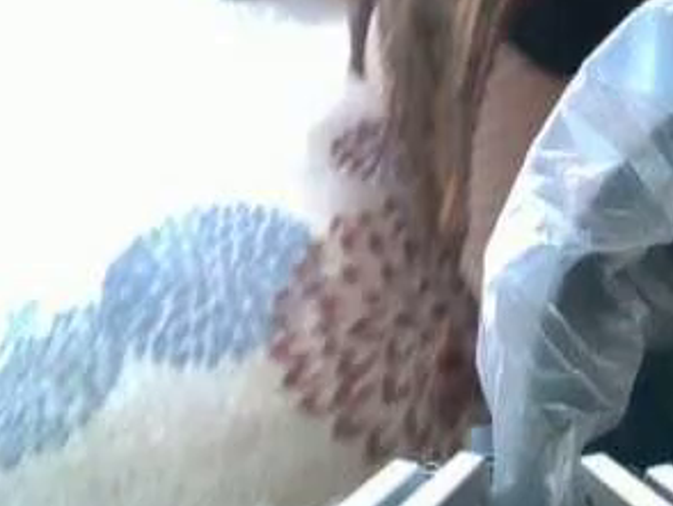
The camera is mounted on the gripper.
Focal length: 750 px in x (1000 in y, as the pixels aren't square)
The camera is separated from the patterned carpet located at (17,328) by 1.21 metres.
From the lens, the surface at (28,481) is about 1.03 metres away.
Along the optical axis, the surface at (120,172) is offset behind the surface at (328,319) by 0.21 metres.
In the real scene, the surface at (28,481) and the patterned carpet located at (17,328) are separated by 0.24 metres, point to point.
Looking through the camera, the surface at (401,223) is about 1.32 metres away.
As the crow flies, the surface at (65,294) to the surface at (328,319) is 0.40 metres.
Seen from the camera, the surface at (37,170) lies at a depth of 1.41 metres.
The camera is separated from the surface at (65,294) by 1.25 metres.
